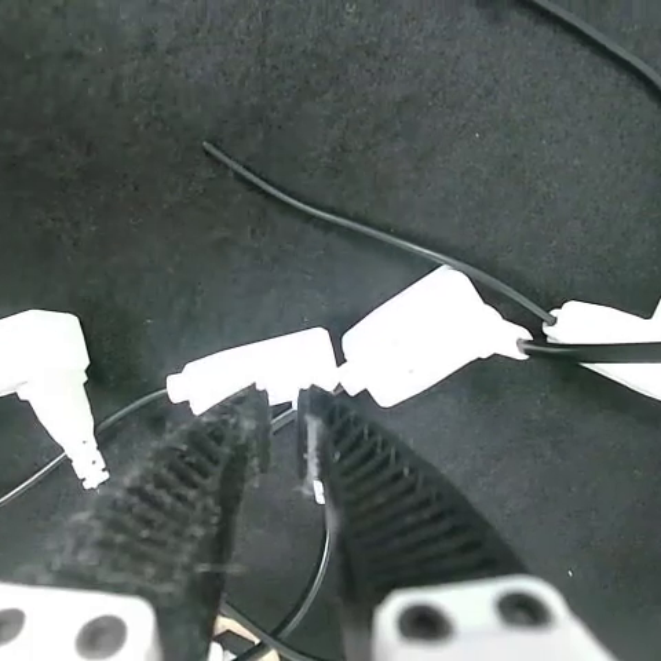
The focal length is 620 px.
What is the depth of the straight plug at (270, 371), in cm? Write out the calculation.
Physical size ~ 5.9 cm
Edges: (170, 397), (334, 356)
Size in pixels = sqrt((334 - 170)**2 + (397 - 356)**2) = 169 px
Depth = focal length * physical size / size in pixels = 620 * 5.9 / 169 = 21.6 cm
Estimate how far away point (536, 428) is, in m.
0.24
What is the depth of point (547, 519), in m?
0.25
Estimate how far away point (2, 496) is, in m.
0.23
